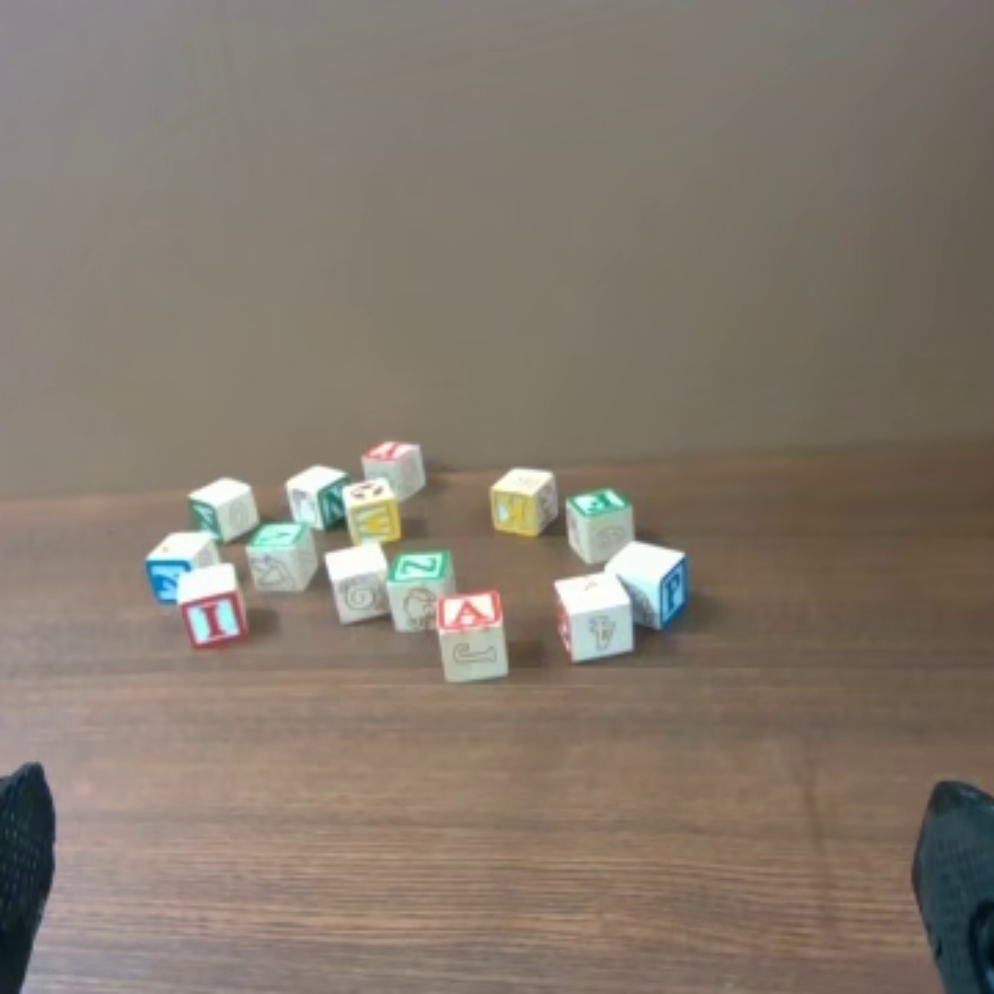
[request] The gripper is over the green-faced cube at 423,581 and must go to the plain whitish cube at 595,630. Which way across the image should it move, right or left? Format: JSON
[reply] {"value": "right"}
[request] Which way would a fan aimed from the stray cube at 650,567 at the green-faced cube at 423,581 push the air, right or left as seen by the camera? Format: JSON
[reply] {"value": "left"}
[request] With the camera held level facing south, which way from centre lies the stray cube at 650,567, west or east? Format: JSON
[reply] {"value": "west"}
